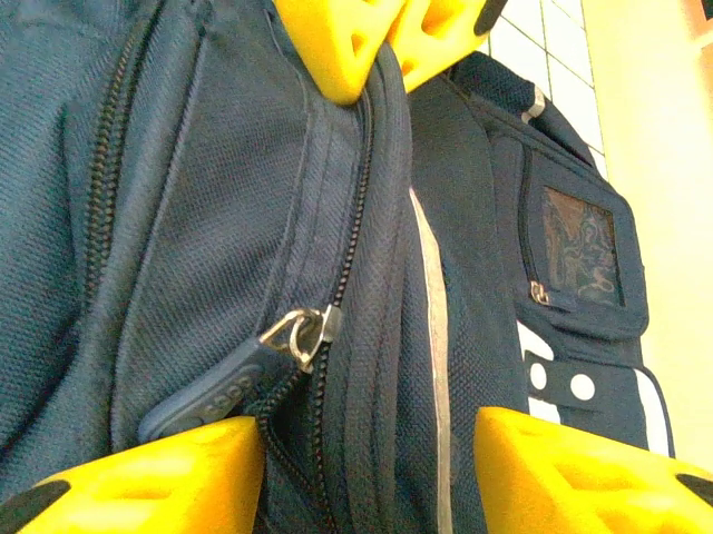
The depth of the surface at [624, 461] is 6.7 cm.
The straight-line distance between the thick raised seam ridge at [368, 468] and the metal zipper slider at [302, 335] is 2.9 cm.
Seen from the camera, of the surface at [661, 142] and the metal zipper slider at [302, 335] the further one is the surface at [661, 142].
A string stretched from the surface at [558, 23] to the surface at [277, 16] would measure 56.1 cm.
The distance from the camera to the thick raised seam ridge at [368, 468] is 8.6 cm.
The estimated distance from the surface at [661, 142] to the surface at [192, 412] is 59.1 cm.
